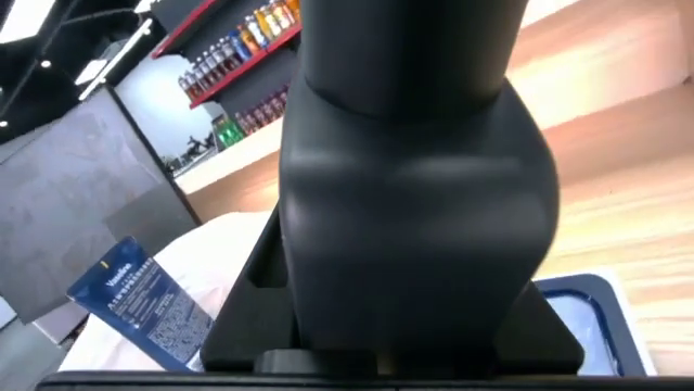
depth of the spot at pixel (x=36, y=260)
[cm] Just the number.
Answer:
67.7
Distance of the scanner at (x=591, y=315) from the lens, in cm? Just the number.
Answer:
17.6
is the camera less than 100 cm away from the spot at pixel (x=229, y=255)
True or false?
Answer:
true
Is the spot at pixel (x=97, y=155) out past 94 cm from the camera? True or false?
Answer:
false
